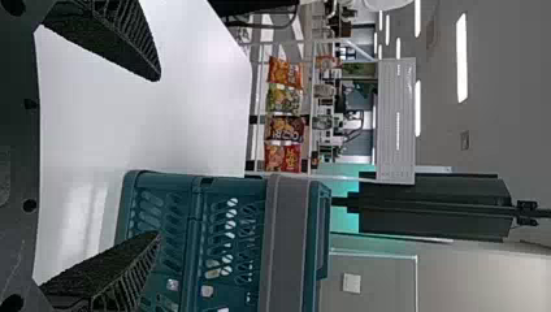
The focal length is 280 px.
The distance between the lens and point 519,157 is 2.77 metres.
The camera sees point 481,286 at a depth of 1.93 metres.
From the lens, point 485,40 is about 3.69 metres away.
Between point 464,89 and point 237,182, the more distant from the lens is point 464,89.
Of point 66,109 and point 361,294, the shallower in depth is point 66,109.
